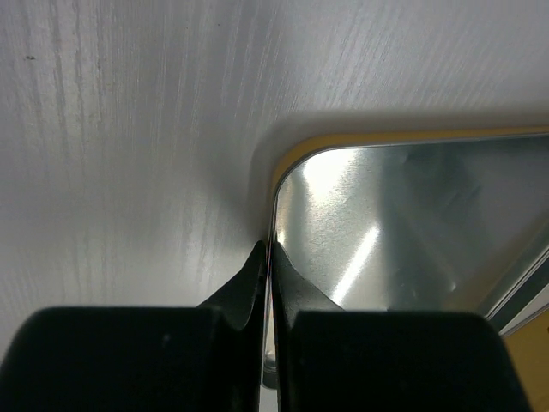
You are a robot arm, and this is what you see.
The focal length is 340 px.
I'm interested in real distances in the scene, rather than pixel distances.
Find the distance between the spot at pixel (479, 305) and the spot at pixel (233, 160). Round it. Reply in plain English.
It's about 22 centimeters.
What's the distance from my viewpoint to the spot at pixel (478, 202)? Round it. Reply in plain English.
It's roughly 16 centimeters from the lens.
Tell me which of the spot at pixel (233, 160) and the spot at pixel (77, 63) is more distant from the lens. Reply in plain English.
The spot at pixel (233, 160) lies farther out.
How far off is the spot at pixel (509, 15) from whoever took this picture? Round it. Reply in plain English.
I'd say 11 centimeters.
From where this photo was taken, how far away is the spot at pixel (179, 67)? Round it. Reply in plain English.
10 centimeters.
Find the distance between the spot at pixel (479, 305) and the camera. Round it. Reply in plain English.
That's 24 centimeters.
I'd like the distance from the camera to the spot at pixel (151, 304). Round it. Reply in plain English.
The camera is 17 centimeters from the spot at pixel (151, 304).
